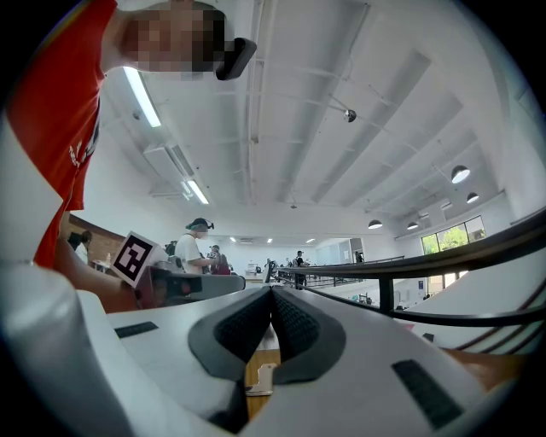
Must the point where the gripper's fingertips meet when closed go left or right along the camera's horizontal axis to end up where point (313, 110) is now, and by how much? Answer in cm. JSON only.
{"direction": "right", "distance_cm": 75.7}

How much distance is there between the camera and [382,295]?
1.412 ft

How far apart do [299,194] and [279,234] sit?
5.617ft

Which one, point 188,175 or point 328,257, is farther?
point 328,257

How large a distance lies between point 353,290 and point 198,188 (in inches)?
258.49

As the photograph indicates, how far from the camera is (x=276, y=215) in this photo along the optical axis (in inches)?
194.46

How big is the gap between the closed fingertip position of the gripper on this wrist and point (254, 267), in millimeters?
5599

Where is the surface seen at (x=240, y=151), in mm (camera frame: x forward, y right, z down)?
(2693, -775, -1545)

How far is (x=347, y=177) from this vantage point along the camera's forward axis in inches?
149.13

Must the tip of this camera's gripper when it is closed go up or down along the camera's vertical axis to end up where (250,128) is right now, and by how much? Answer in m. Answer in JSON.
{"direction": "up", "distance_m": 1.695}

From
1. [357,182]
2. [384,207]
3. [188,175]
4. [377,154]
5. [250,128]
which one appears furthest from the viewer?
[384,207]

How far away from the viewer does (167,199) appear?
3568 millimetres

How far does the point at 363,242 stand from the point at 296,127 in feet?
18.325

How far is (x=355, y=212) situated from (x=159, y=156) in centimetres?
692.7

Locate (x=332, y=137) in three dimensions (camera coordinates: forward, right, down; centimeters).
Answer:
(257.8, 136.0, -190.6)

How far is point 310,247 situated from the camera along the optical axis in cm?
591.9

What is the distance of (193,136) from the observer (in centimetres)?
215.5

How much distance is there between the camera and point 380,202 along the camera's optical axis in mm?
4737

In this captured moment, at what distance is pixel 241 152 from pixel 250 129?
28.01 inches

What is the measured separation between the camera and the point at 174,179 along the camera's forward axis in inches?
96.09

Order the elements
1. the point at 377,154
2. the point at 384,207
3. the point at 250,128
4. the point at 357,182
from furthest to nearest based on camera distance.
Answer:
1. the point at 384,207
2. the point at 357,182
3. the point at 377,154
4. the point at 250,128

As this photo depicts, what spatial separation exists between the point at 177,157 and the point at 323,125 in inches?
110.58

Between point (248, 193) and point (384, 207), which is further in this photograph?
point (384, 207)

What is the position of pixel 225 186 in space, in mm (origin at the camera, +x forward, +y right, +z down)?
(3869, -1533, -1035)

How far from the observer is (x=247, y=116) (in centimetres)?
184.0

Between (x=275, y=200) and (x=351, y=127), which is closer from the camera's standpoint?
(x=351, y=127)

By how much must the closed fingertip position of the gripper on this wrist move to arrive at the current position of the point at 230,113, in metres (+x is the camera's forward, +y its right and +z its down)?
(1.760, -0.769, -1.938)
